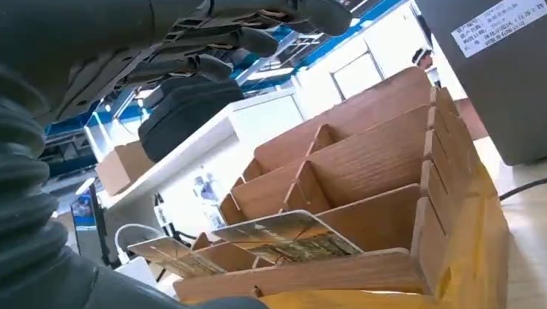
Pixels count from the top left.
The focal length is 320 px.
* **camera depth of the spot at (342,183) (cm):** 25.3
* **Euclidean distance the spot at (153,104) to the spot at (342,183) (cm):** 64.9
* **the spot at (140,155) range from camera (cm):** 96.8
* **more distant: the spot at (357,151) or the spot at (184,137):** spot at (184,137)
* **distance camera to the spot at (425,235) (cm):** 12.5
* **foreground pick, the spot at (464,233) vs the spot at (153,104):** spot at (464,233)
